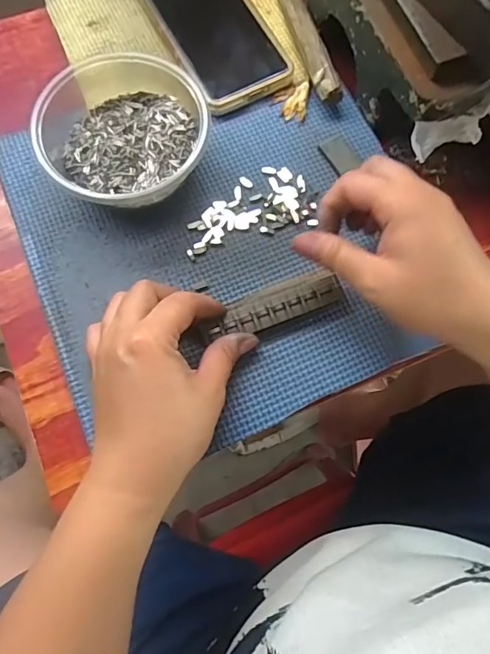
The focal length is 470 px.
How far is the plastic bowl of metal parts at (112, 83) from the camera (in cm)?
33.2
